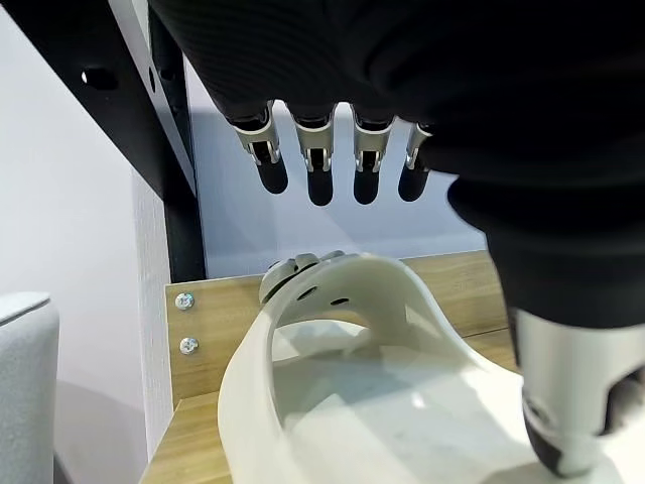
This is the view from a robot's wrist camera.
(1) How long would a straight line from point <234, 382> to point <242, 400> be in m? A rough figure will do.
Solution: 0.01 m
(2) Camera-wise, point <242, 400> or point <350, 30>, which is closer?
[A] point <242, 400>
[B] point <350, 30>
Solution: B
(3) Compare the depth of point <234, 382> and point <619, 74>. Which is farther?
[A] point <234, 382>
[B] point <619, 74>
Solution: A
(4) point <252, 381> further than 0.2 m from cam
[A] Yes
[B] No
Solution: B
(5) From this vantage point, how far off is point <87, 18>?
[A] 0.05 m
[B] 0.01 m
[C] 0.02 m
[D] 0.09 m
Solution: D
(6) Compute the depth of point <532, 463> in camera coordinates.
[A] 0.03 m
[B] 0.06 m
[C] 0.10 m
Solution: C
